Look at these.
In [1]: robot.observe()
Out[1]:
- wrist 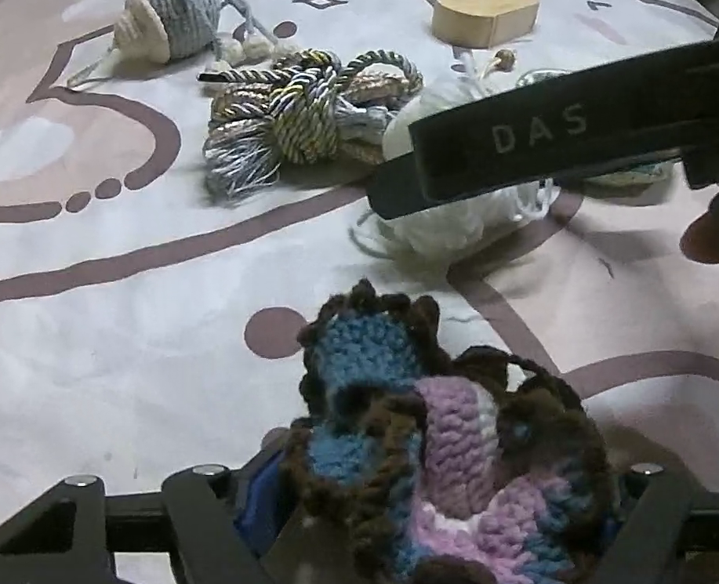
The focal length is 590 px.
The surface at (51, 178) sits 0.232m from the camera.
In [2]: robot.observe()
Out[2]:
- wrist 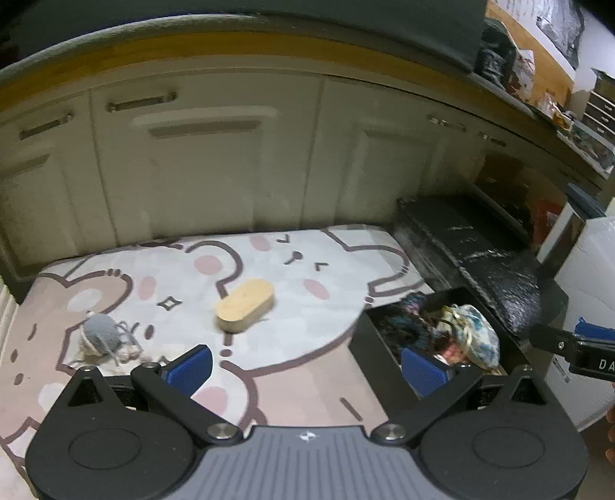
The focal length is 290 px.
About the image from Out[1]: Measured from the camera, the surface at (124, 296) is 0.195m away.
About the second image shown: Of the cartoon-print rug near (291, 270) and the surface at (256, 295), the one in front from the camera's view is the surface at (256, 295).
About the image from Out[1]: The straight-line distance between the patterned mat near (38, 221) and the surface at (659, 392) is 0.249m.
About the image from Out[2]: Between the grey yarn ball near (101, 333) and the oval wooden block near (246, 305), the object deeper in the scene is the oval wooden block.
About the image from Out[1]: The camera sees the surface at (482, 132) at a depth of 0.121m.
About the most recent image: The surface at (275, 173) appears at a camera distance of 0.446m.
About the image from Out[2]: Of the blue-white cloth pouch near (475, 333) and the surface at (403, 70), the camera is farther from the surface at (403, 70).
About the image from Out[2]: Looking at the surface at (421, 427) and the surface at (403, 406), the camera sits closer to the surface at (421, 427).
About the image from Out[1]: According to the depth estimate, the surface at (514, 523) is 0.106m from the camera.
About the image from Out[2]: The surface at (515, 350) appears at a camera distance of 0.306m.
